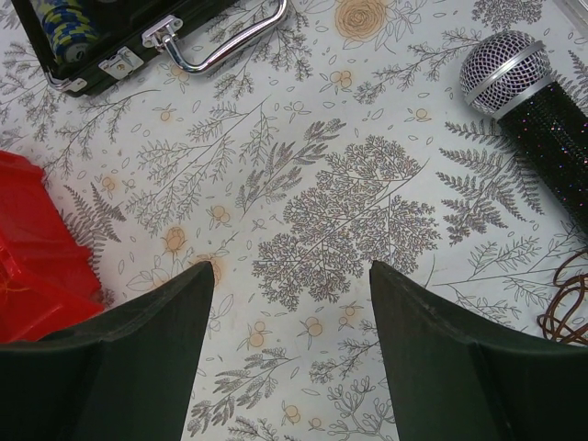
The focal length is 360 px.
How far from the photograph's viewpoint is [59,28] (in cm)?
27.7

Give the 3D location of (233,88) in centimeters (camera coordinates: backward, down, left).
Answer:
(-29.8, -11.3, 5.0)

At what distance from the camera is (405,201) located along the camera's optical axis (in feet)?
0.878

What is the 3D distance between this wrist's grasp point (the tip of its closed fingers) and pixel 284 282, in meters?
0.135

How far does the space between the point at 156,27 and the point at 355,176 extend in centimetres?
19.1

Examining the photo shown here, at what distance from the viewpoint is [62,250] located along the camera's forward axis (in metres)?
0.285

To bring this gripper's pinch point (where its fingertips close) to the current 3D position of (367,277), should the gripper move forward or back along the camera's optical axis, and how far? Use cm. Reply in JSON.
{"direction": "forward", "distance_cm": 12.1}

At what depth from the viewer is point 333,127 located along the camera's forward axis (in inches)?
11.04

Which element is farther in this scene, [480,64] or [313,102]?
[313,102]

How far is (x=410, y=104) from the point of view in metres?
0.270

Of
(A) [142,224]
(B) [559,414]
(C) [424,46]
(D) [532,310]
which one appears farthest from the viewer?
(A) [142,224]

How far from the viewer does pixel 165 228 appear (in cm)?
30.3

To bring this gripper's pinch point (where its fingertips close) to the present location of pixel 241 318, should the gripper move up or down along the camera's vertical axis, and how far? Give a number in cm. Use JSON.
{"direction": "down", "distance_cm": 5.5}

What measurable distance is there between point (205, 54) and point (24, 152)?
19.6 cm

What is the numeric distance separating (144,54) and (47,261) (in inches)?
7.13

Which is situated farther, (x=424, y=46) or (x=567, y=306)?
(x=424, y=46)

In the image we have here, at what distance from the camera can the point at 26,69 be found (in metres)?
0.339

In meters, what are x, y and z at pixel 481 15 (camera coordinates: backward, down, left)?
(-0.264, -0.155, -0.139)

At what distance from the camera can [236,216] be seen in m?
0.292

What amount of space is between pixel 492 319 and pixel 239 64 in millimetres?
276

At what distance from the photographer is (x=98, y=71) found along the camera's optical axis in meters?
0.291

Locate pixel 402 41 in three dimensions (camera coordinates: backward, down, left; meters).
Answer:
(-0.274, -0.140, -0.083)

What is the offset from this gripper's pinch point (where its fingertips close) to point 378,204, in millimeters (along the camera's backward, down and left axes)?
(-122, -34, -65)

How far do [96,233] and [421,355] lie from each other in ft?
1.004

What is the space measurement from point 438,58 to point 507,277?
6.62 inches

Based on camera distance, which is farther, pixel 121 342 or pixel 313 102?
pixel 313 102

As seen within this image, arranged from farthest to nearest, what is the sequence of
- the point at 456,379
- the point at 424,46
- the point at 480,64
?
the point at 424,46 → the point at 480,64 → the point at 456,379
